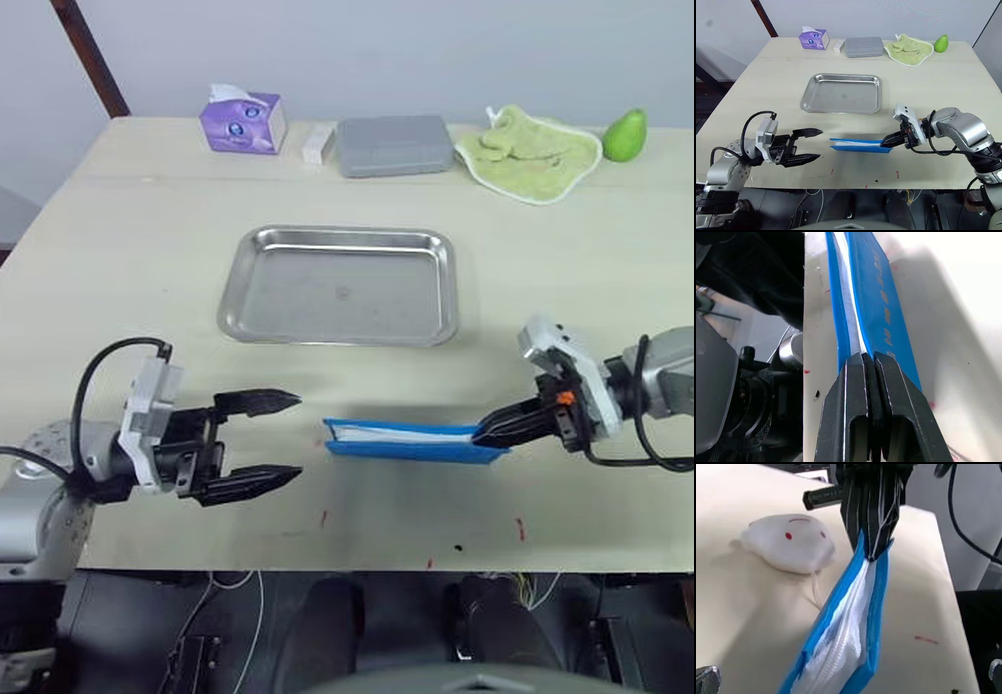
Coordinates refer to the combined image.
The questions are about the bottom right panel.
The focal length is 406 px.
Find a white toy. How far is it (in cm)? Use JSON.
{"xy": [789, 544], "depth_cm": 37.3}
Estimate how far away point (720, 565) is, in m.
0.359
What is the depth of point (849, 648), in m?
0.177
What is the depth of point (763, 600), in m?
0.321
